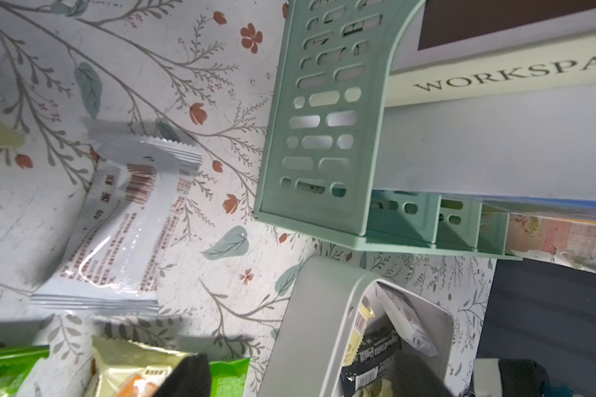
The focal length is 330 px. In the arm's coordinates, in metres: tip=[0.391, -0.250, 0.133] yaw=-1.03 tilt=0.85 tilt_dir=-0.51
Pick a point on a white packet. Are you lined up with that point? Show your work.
White packet: at (101, 280)
Spot straight below the gripper: (159, 281)
Gap right in the picture ≈ -0.025 m
Gap up in the picture ≈ 0.007 m
Picture right, in the arm's axes = (cos(yaw), sin(yaw)) = (cos(-1.03), sin(-1.03)) = (0.515, -0.857)
Picture up, in the arm's axes = (-sin(yaw), cos(yaw)) = (0.857, 0.515)
Move = gap right × picture right + gap up × picture up = -0.025 × (0.515, -0.857) + 0.007 × (0.857, 0.515) = (-0.007, 0.025) m
Target = tip + move = (0.391, -0.250) + (-0.007, 0.025) = (0.384, -0.225) m
Length of the move = √((-0.007)² + 0.025²) = 0.026 m
Lined up (within 0.02 m)? 0.026 ≥ 0.02, so no
